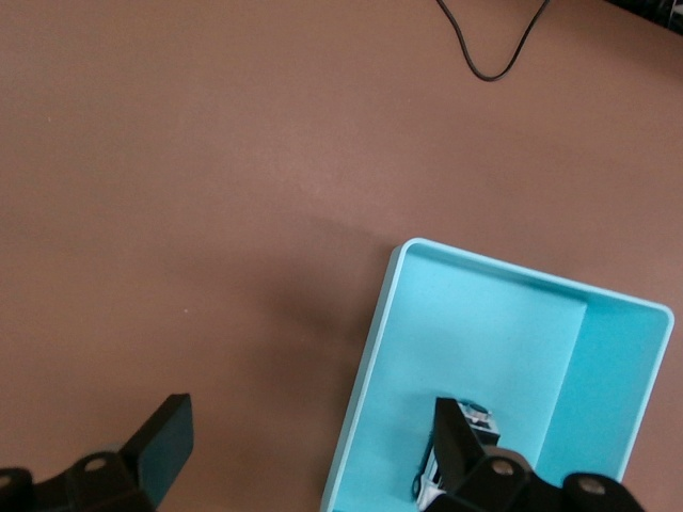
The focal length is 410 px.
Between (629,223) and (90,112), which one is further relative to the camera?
(629,223)

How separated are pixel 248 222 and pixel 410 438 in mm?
291

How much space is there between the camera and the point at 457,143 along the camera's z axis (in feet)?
1.420

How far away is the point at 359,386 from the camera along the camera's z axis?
39.6 cm

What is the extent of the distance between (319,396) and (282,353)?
0.062m

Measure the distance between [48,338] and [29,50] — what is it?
0.293 meters

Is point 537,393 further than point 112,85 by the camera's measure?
Yes

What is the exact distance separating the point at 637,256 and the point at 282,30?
450 mm

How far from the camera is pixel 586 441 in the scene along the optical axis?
39.8 cm

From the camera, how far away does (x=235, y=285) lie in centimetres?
43.4

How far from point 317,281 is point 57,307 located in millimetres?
274

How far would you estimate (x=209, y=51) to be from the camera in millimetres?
416

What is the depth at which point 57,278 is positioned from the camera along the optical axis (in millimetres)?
426

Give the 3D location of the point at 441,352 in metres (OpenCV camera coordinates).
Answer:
(0.104, 0.102, 0.442)

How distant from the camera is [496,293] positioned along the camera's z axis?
0.440 meters

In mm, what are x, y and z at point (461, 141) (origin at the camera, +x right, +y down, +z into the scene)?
(123, -122, 433)

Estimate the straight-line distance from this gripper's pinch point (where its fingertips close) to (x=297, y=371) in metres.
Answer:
0.289

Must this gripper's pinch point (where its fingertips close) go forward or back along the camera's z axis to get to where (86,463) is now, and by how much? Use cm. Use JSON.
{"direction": "back", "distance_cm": 5.8}

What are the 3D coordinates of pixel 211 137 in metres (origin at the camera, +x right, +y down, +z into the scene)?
(-0.136, -0.124, 0.422)

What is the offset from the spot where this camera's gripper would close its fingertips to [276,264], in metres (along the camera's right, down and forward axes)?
(-0.060, -0.053, 0.270)

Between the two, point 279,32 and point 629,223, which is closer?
point 279,32

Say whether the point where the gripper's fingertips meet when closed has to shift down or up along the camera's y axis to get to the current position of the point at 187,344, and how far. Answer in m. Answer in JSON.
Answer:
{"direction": "down", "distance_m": 0.032}

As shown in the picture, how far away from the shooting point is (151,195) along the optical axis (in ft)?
1.391

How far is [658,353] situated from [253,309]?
0.377 m

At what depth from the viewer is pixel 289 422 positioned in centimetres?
44.6
